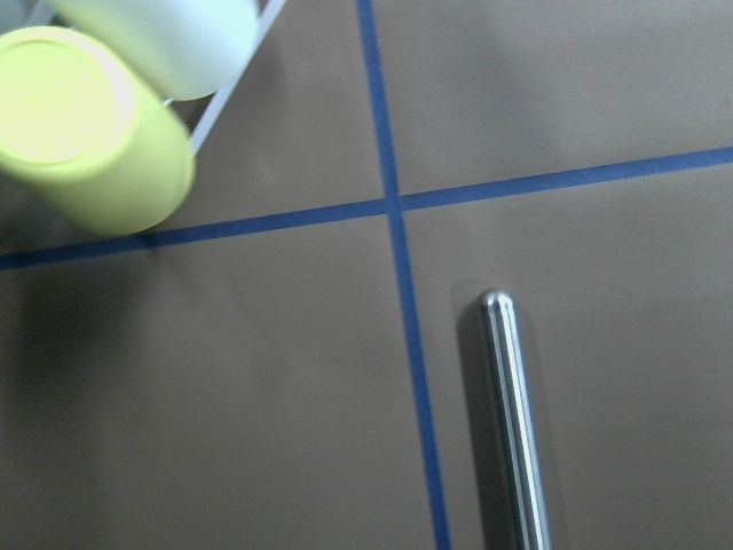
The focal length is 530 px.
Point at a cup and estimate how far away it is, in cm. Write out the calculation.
Position in the image: (89, 138)
Edge pixels: (35, 192), (128, 69)
Apparent span = √((128 - 35)² + (192 - 69)²) = 154 px
Real span ≈ 5.7 cm
Distance from the camera = focal length · real span / apparent span = 530 · 5.7 / 154 = 19.6 cm
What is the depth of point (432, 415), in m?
0.337
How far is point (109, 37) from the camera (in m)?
0.210
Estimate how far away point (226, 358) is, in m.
0.345
